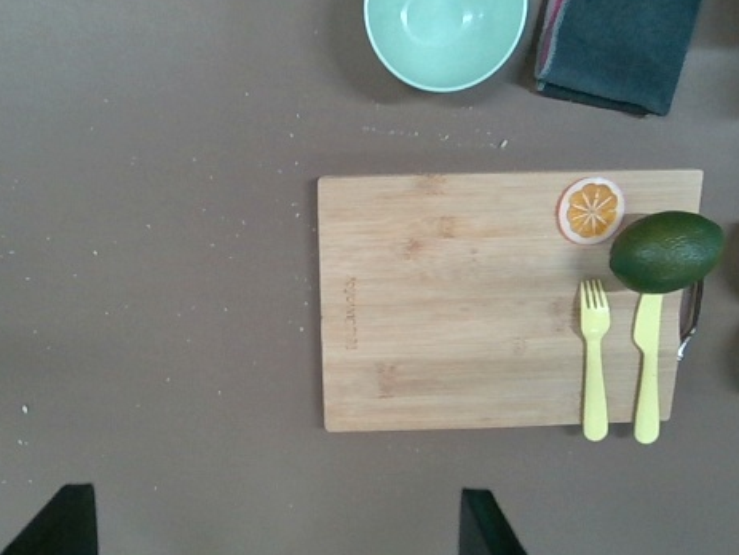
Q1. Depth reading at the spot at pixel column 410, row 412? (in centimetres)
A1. 58.1

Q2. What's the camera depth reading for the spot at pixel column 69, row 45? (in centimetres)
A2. 48.9

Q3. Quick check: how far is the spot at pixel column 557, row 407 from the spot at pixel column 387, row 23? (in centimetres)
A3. 37.5

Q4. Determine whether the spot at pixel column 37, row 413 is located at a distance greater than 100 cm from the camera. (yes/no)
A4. no

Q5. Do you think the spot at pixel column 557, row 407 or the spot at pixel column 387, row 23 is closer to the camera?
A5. spot at pixel column 387, row 23

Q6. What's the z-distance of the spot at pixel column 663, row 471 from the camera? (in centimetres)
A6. 63.5

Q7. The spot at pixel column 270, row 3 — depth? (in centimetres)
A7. 49.4

